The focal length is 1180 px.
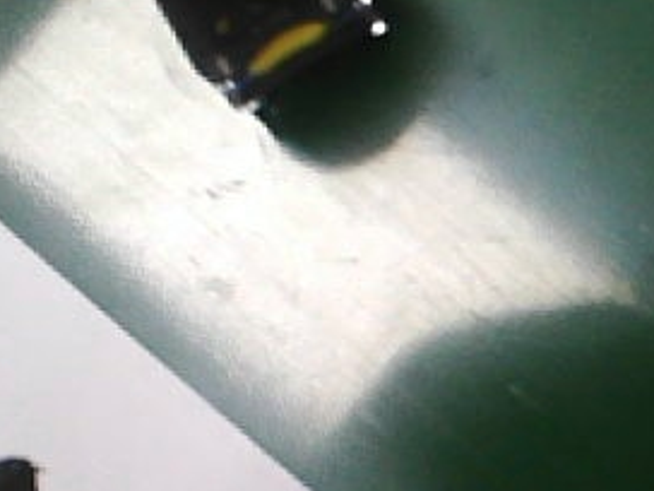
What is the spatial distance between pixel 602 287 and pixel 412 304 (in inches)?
1.28

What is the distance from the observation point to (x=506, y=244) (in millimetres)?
200

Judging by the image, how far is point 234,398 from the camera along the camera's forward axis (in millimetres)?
207

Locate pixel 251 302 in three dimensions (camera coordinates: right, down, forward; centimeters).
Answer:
(-1.3, 1.0, 20.8)

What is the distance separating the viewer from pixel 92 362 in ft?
0.938

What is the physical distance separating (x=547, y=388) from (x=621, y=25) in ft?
0.208

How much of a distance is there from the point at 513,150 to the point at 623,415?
0.159ft

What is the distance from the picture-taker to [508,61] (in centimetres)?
20.3

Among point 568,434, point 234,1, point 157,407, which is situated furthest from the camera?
point 157,407

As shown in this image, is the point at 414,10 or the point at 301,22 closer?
the point at 301,22

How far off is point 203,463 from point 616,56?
13.9 centimetres

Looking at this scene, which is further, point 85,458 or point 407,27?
point 85,458

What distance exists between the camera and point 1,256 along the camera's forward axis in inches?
11.51

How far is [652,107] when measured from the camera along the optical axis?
0.647 feet

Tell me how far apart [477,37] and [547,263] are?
41 mm

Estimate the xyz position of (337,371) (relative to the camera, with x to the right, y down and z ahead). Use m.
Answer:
(0.002, 0.022, 0.204)

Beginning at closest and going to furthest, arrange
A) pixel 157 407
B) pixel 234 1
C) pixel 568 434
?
pixel 234 1, pixel 568 434, pixel 157 407

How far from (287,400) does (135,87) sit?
6.2 cm

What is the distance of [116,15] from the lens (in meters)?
0.217

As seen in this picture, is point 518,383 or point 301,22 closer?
point 301,22

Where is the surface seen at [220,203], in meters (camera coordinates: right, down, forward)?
(-0.019, -0.007, 0.211)

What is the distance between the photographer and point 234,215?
0.210 meters

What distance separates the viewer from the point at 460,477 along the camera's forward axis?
0.652 feet
